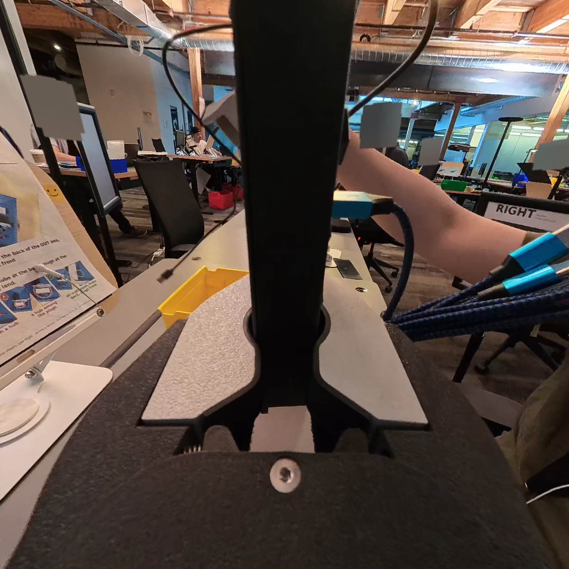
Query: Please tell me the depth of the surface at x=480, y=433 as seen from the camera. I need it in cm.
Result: approximately 5.9 centimeters
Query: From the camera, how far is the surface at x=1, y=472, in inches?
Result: approximately 12.4 inches
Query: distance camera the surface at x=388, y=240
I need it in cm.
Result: approximately 226.0 centimeters
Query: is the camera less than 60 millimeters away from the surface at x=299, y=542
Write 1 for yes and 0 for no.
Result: 1
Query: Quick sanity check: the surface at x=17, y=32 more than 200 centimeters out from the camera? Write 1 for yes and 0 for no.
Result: 1
